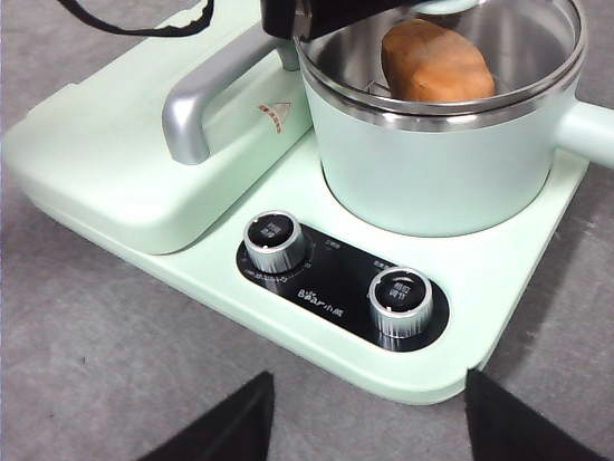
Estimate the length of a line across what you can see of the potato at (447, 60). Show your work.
Real size ≈ 5.9 cm
Opposite edges: (381, 60), (485, 60)
Size in the image = 485 - 381 = 104 px
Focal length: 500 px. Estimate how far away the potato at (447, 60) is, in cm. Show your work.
Depth = focal length * real size / size in the image = 500 * 5.9 / 104 = 28.4 cm
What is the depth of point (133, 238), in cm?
30.2
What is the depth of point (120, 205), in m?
0.297
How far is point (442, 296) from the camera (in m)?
0.277
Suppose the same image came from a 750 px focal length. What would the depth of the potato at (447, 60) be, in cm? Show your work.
Depth = focal length * real size / size in the image = 750 * 5.9 / 104 = 42.5 cm
